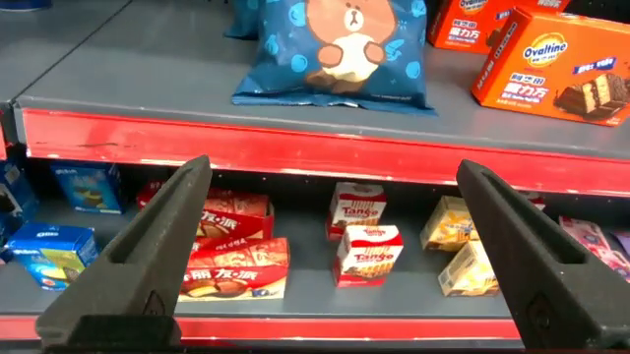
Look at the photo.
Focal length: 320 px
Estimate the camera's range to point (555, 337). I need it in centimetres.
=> Roughly 7.4 cm.
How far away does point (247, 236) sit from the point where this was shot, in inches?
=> Roughly 24.9 in.
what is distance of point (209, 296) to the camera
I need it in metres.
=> Roughly 0.574 m.
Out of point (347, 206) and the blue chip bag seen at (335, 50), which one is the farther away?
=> Point (347, 206).
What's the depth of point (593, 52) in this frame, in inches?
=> Roughly 13.3 in.
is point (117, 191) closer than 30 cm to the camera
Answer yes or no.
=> No.
